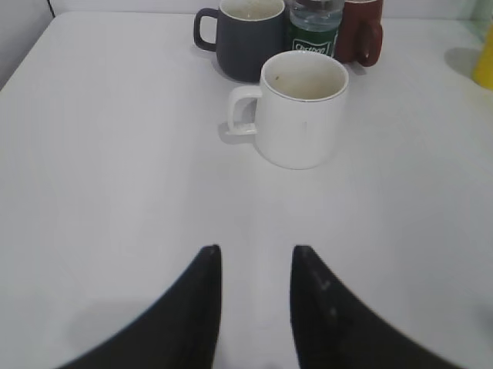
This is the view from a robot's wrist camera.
tool tip to the white cup, distance please

23.3 centimetres

